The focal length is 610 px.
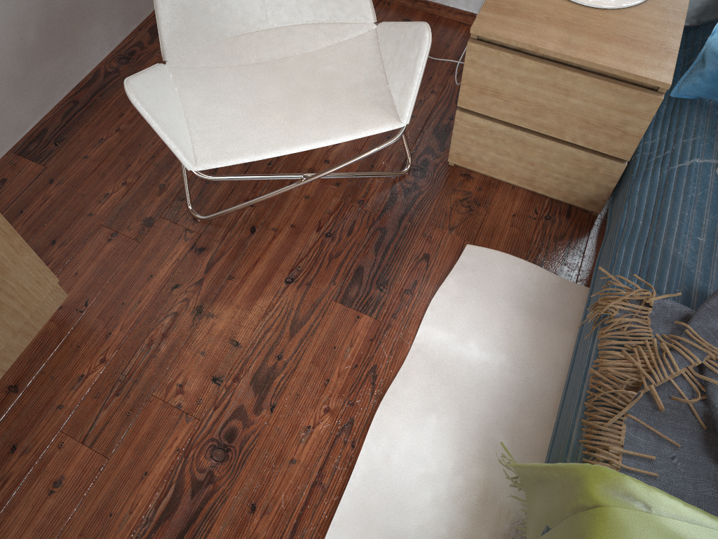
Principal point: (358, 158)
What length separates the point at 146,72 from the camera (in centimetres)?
144

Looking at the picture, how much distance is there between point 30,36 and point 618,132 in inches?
63.1

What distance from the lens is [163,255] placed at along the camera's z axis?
160 cm

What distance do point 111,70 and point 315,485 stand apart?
143 centimetres

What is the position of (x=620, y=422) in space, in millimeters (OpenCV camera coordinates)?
(452, 456, 1059)

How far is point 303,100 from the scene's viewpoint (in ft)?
5.01

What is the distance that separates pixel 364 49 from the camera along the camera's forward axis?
1.63m

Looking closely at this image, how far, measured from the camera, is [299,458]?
130cm

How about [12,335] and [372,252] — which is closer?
[12,335]

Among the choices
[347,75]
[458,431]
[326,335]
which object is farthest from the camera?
[347,75]

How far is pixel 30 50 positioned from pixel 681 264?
1773 mm

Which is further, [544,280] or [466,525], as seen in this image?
[544,280]

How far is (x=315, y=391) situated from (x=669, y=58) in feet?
3.46

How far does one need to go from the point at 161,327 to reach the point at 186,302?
82mm

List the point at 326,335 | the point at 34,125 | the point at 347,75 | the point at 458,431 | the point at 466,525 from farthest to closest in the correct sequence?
the point at 34,125 → the point at 347,75 → the point at 326,335 → the point at 458,431 → the point at 466,525

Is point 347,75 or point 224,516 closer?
point 224,516

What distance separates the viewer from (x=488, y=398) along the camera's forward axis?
1355 millimetres

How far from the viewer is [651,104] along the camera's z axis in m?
1.29

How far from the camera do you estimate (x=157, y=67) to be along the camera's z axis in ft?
5.02

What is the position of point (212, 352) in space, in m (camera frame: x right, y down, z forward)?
(-0.34, 0.46, 1.44)

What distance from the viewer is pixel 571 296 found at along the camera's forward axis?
1.50 m

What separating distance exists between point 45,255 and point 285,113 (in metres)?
0.74

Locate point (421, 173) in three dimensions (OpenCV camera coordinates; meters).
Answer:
(0.18, 0.04, 1.75)
